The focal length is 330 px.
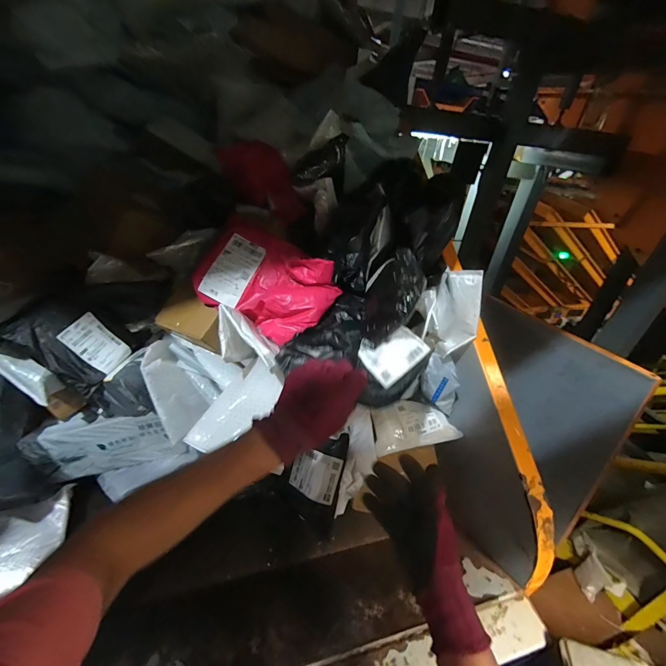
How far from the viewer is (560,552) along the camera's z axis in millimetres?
1388

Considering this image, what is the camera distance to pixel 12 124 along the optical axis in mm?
843

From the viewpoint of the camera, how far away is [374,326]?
47.0 centimetres

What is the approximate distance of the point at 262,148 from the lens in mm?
683

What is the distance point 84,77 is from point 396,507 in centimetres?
102.7

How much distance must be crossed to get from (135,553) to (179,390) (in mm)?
345

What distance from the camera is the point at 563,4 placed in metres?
1.748

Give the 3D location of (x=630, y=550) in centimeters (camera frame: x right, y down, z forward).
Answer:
(111.0, 81.1, 123.8)

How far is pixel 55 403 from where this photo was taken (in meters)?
0.651

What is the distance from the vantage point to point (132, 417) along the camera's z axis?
2.053 ft

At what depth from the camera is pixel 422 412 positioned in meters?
0.697

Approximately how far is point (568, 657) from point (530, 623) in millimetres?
56

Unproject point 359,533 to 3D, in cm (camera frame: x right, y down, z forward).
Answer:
(5.5, 42.5, 70.1)

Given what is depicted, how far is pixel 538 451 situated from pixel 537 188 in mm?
1912

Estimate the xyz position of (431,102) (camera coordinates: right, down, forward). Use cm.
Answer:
(45.6, -106.6, 153.4)

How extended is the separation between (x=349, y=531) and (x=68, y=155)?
1134 mm

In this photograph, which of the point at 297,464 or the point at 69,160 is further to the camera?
the point at 69,160

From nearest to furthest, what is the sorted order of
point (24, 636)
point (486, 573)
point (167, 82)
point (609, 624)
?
point (24, 636) → point (486, 573) → point (167, 82) → point (609, 624)

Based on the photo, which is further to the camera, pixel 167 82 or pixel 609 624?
pixel 609 624

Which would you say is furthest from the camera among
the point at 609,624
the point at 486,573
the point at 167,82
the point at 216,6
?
the point at 609,624

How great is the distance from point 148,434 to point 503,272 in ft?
8.783

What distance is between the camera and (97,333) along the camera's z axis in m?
0.613

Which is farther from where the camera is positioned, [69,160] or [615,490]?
[615,490]
